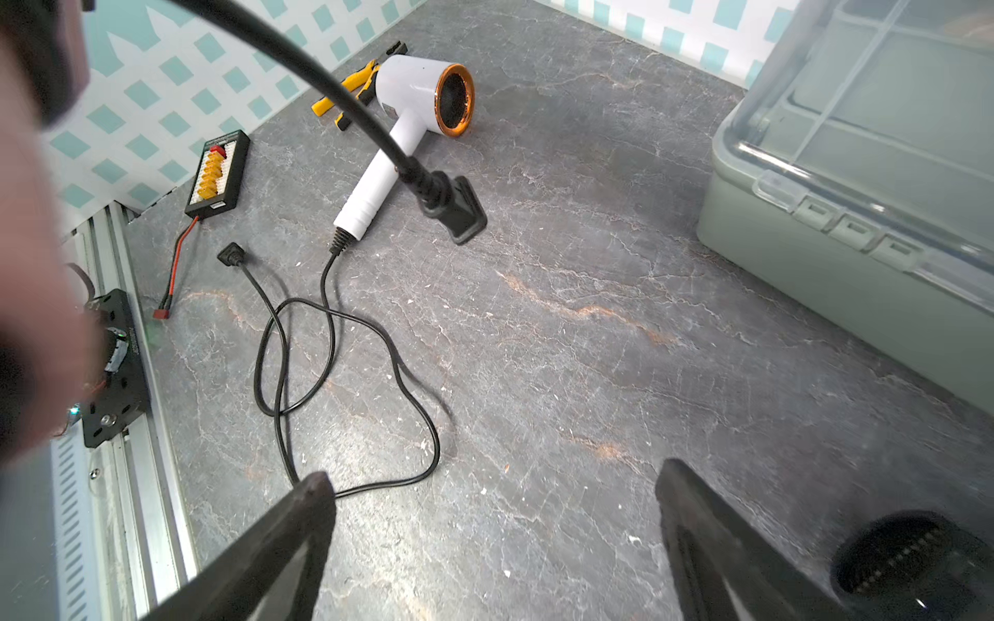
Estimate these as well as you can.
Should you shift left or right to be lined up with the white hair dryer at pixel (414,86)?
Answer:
left
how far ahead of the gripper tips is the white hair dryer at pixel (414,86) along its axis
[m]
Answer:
roughly 0.411m
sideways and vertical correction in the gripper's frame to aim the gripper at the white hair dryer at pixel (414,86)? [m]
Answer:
left 0.092m / up 0.116m
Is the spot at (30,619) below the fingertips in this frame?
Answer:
yes
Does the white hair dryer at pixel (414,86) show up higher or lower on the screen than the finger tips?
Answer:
higher
